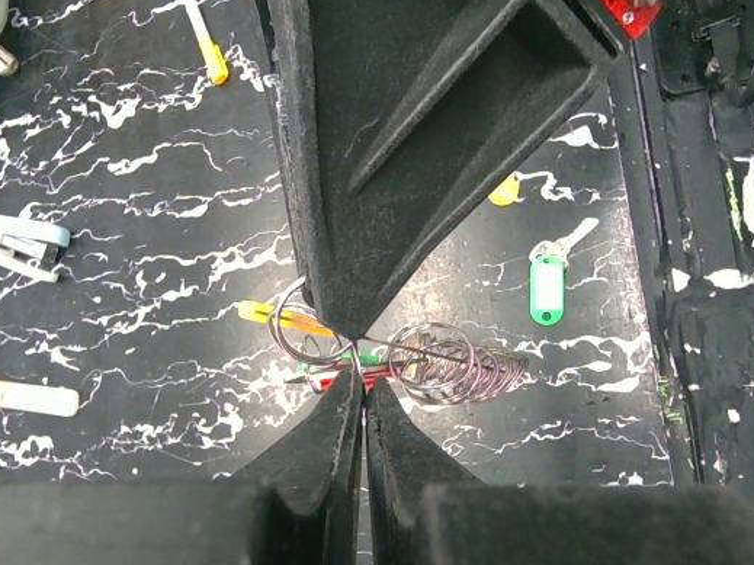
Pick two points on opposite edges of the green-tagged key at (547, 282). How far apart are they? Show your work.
Real size: about 4.8 cm
Edges: (547, 256), (547, 324)
Size in the image = 324 - 256 = 68 px
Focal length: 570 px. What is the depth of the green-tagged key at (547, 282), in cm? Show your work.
Depth = focal length * real size / size in the image = 570 * 4.8 / 68 = 40.2 cm
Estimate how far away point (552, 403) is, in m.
0.39
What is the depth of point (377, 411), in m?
0.11
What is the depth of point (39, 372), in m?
0.52
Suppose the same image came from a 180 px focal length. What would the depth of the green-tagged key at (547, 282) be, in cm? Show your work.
Depth = focal length * real size / size in the image = 180 * 4.8 / 68 = 12.7 cm
